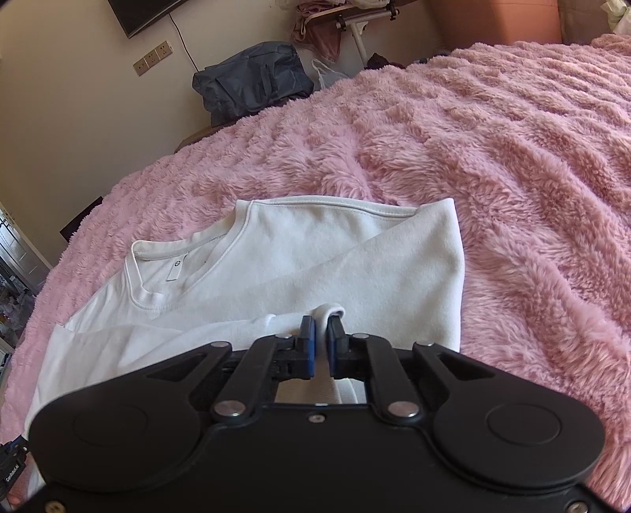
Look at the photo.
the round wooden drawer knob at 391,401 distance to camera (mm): Not found.
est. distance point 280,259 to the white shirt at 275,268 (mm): 9
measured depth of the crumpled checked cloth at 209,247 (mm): No crumpled checked cloth in this image.
